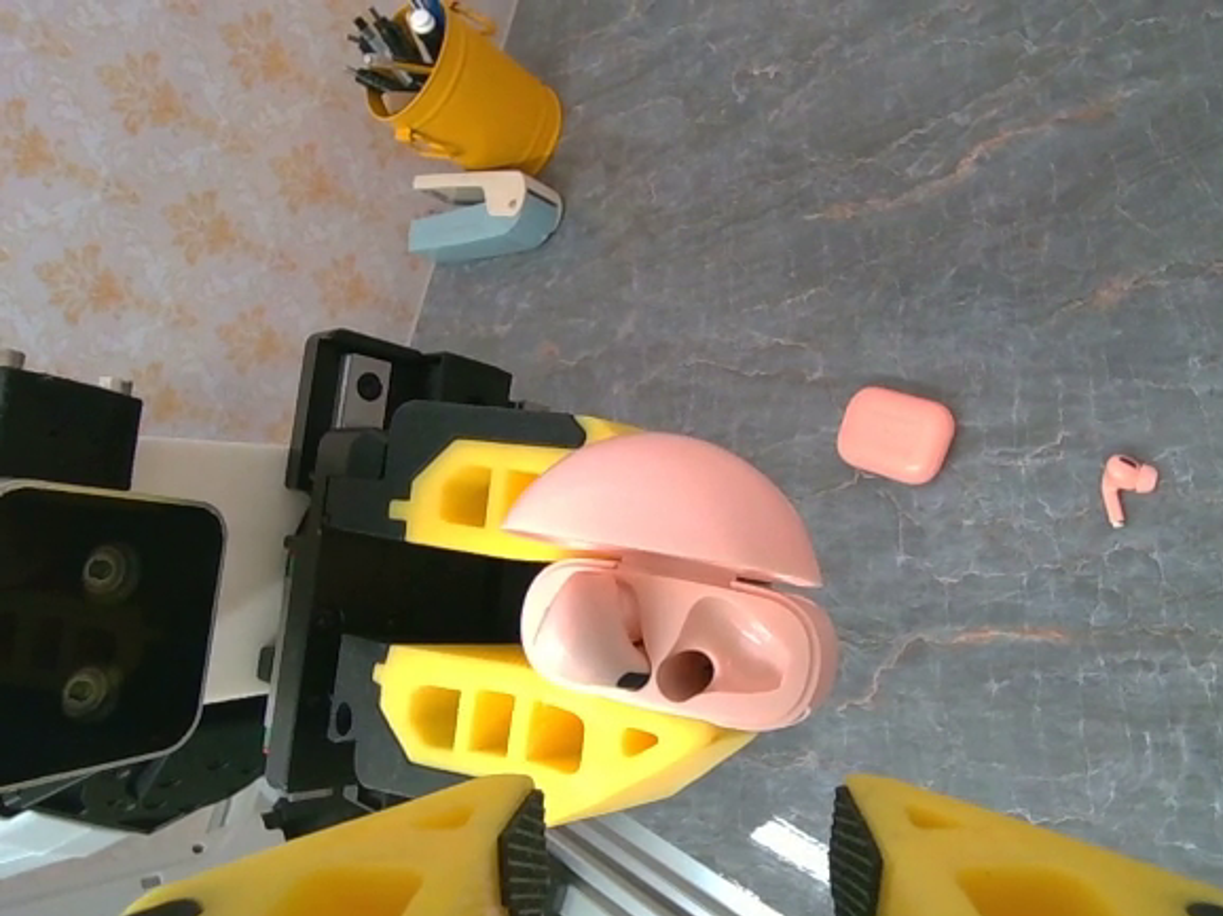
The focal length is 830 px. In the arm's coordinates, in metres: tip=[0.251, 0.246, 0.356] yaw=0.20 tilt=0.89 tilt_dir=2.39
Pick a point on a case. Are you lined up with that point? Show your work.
Case: pixel (722, 656)
Where the gripper would land, going straight down: (1132, 722)
Error right in the image: about -0.011 m
Error up in the image: about 0.018 m
Image right, in the arm's axes = (cos(yaw), sin(yaw)) = (cos(0.20), sin(0.20)) = (0.980, 0.199)
Image up, in the arm's axes = (-sin(yaw), cos(yaw)) = (-0.199, 0.980)
Move = error right * image right + error up * image up = -0.011 * (0.980, 0.199) + 0.018 * (-0.199, 0.980) = (-0.014, 0.015) m
New position = tip + move = (0.251, 0.246) + (-0.014, 0.015) = (0.237, 0.261) m
Distance to move = sqrt((-0.014)^2 + 0.015^2) = 0.021 m
Lined up (within 0.02 m)? 0.021 >= 0.02, so no
